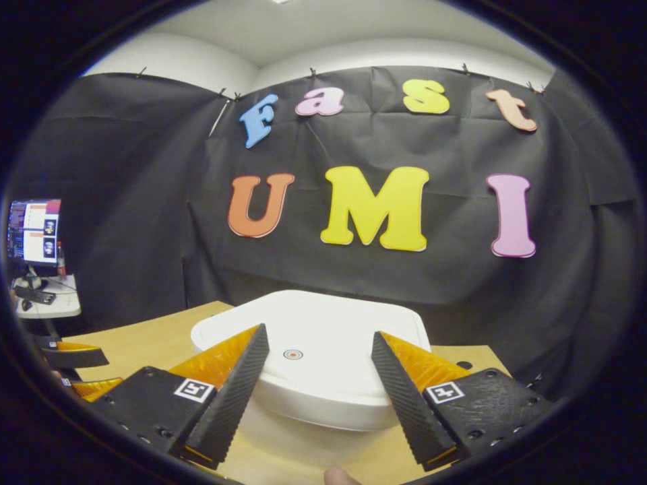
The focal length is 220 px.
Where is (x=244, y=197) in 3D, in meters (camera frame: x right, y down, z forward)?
(-0.339, -0.220, 0.858)

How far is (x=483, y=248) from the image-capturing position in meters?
0.493

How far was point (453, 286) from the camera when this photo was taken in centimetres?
52.8

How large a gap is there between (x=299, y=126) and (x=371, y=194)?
1.604ft

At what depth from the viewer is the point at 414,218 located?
0.593 m

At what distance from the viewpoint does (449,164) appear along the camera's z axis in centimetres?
55.8

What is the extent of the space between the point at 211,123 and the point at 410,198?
3.940 feet

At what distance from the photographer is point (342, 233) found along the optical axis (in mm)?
693

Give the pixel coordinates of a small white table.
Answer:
[54,305]

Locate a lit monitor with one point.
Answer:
(33, 230)

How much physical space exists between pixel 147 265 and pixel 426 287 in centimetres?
118.5

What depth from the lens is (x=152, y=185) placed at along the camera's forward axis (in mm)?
782

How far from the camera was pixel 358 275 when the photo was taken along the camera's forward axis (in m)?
0.660

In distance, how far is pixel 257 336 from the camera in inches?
4.91

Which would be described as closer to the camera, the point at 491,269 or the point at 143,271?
the point at 491,269

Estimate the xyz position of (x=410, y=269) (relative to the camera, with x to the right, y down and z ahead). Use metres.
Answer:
(0.255, 0.090, 0.589)

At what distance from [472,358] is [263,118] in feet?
4.550

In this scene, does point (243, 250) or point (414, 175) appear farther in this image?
point (243, 250)
